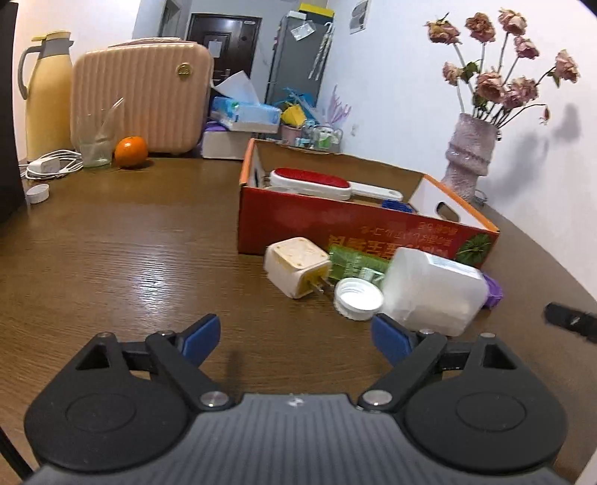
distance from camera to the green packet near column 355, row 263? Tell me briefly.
249 millimeters or so.
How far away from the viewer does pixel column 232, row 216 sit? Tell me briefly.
Roughly 338 millimeters from the viewpoint.
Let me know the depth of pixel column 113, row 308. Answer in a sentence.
It's about 179 millimeters away.
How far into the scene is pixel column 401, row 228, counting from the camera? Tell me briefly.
278 millimeters, roughly.
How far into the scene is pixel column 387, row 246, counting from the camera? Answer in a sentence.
I'd estimate 287 millimeters.
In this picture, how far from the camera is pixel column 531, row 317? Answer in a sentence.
It's 271 millimeters away.
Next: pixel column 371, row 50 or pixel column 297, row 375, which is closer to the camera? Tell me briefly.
Pixel column 297, row 375, I think.
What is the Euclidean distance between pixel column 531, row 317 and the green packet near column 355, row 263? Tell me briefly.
roughly 278 millimeters
